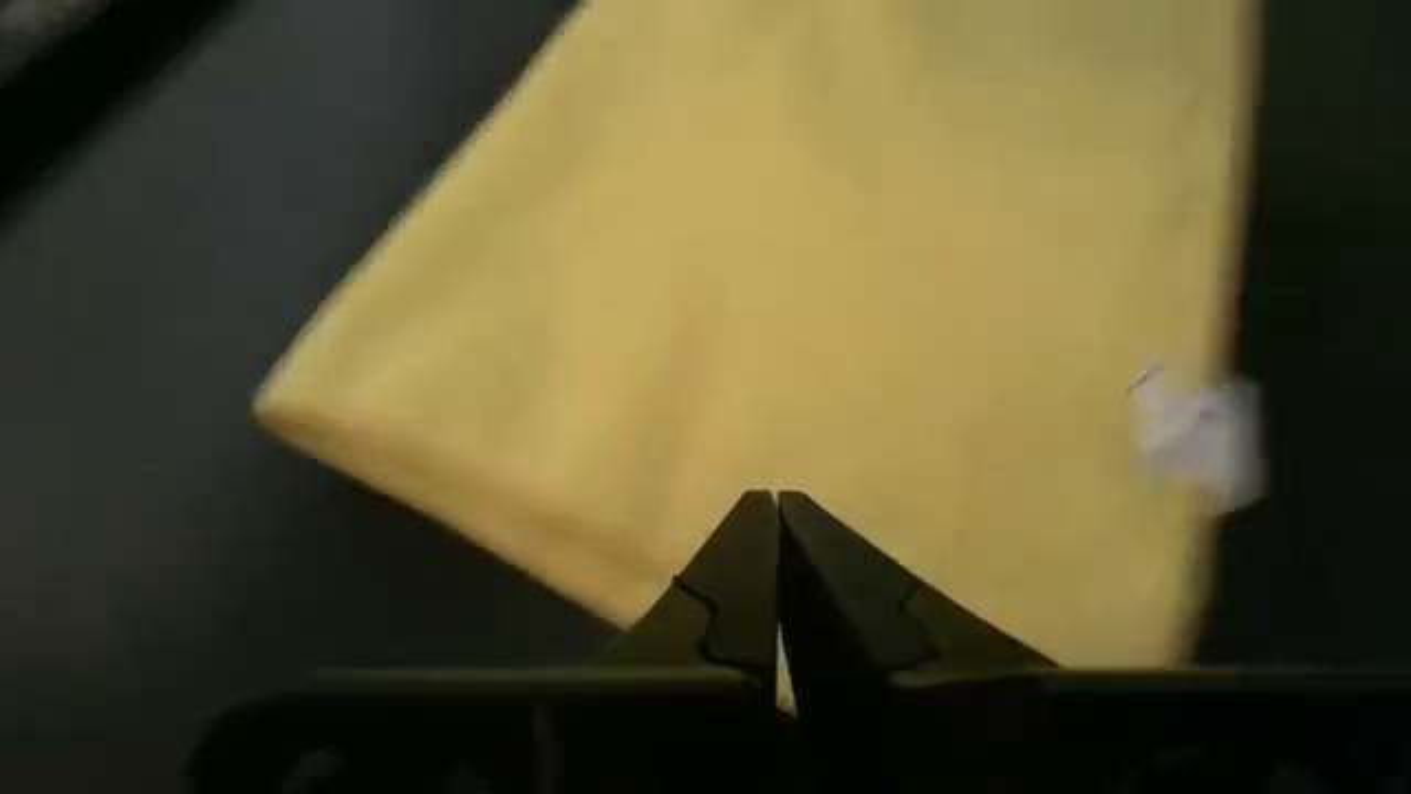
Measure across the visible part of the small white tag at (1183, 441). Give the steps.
Actual size: about 2.3 cm
Endpoints: (1138, 441), (1262, 441)
Size in pixels = 1262 - 1138 = 124 px
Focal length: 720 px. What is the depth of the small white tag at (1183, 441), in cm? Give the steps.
Distance = focal length * actual size / size in pixels = 720 * 2.3 / 124 = 13.4 cm
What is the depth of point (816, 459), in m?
0.148
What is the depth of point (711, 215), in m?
0.184
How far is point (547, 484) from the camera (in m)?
0.150
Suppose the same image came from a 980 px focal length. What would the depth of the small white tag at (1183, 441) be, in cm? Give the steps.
Distance = focal length * actual size / size in pixels = 980 * 2.3 / 124 = 18.2 cm
